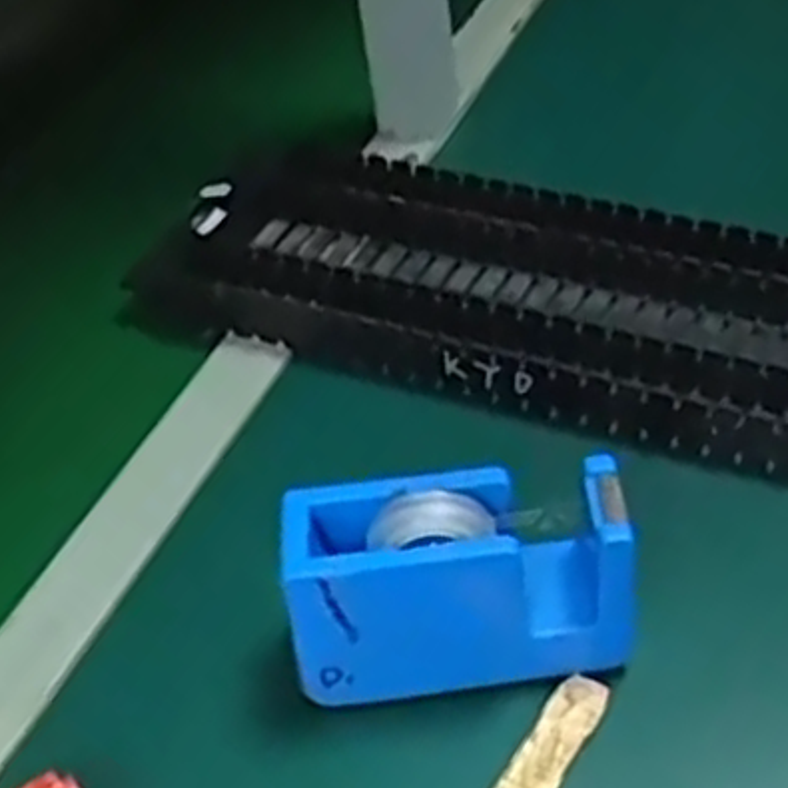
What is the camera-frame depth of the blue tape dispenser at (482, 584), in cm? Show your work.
Opposite edges: (283, 600), (635, 560)
Real size parallel to the image plane ≈ 13.6 cm
Apparent size = √((635 - 283)² + (600 - 560)²) = 354 px
Focal length ≈ 1280 px
Distance = focal length × real size / apparent size = 1280 × 13.6 / 354 = 49.2 cm
